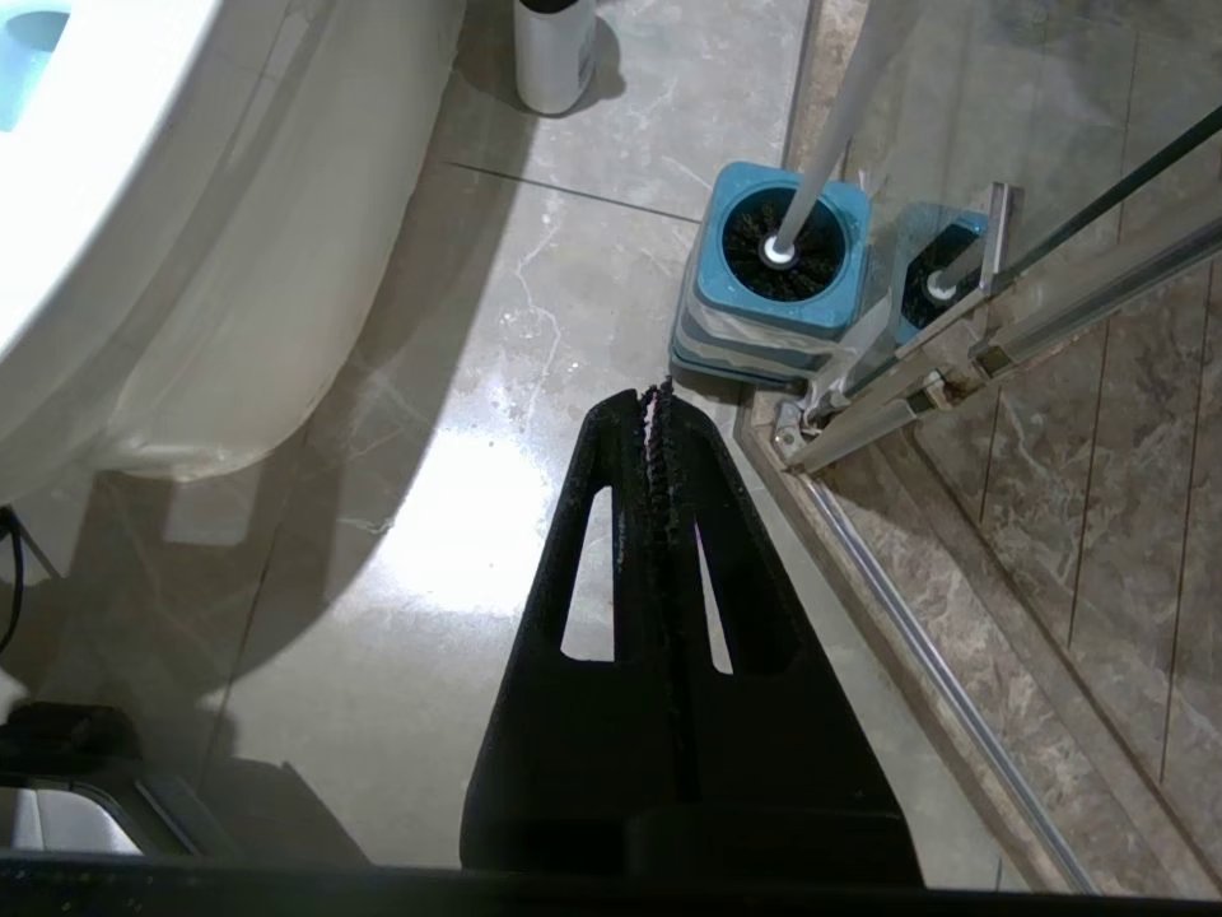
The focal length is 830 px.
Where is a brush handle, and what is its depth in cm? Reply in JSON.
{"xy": [868, 68], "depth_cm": 34.1}
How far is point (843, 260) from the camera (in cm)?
51.2
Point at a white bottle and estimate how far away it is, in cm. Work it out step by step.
Pixel: (551, 68)
Edge pixels: (516, 57), (593, 57)
Span in the image = 593 - 516 = 77 px
Physical span ≈ 6.3 cm
Depth = focal length × physical span / span in the image = 830 × 6.3 / 77 = 67.9 cm
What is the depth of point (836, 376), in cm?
54.9
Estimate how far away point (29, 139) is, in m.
0.264
